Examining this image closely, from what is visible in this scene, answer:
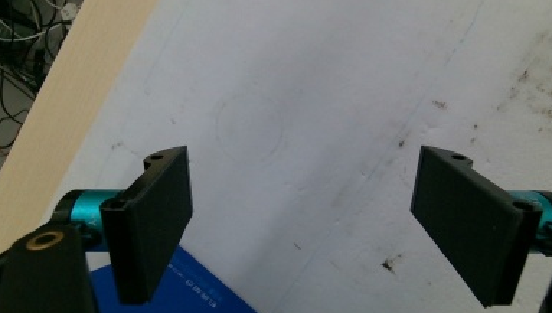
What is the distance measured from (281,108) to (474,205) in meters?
0.150

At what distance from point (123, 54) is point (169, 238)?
23.6 cm

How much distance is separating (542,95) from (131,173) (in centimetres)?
27.7

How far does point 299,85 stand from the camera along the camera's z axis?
0.211m

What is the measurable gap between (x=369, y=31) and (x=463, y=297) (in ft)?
0.561

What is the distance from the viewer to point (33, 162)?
29.8cm

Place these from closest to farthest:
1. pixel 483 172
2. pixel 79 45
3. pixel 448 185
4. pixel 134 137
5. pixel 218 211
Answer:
1. pixel 448 185
2. pixel 483 172
3. pixel 218 211
4. pixel 134 137
5. pixel 79 45

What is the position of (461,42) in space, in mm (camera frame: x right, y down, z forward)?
(110, -67, 184)

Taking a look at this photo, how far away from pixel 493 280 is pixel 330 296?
5.68 inches

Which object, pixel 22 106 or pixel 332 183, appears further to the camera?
pixel 22 106

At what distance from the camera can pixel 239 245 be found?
0.220 m

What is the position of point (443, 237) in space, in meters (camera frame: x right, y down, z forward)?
(0.050, 0.024, 0.093)

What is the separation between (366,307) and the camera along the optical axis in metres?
0.196

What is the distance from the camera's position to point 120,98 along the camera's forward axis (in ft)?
0.826

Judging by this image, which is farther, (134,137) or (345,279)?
(134,137)

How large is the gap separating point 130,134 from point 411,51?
21.2cm

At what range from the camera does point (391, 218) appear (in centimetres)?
19.3

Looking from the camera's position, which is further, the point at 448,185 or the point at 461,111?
the point at 461,111

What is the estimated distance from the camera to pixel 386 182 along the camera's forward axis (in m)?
0.194

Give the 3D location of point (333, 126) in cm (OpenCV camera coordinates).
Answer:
(3.7, -2.0, 20.4)

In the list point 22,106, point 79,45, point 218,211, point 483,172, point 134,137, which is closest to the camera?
point 483,172

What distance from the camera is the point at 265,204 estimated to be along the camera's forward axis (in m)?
0.216

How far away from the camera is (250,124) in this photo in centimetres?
22.0
